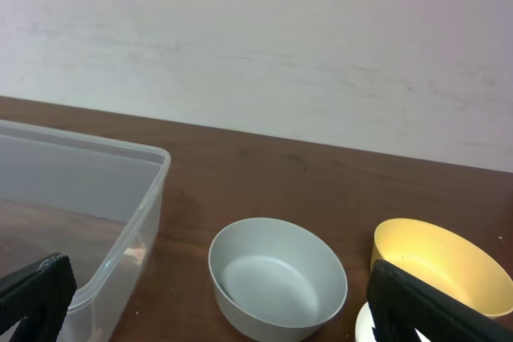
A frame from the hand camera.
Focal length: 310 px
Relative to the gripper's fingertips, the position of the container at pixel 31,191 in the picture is higher.
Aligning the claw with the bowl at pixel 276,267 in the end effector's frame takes 0.063 m to the right and 0.155 m down.
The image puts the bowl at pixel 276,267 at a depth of 0.321 m.
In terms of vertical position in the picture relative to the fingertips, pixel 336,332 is further down.
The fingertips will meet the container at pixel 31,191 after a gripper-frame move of 0.216 m to the left, 0.100 m down and 0.241 m forward.
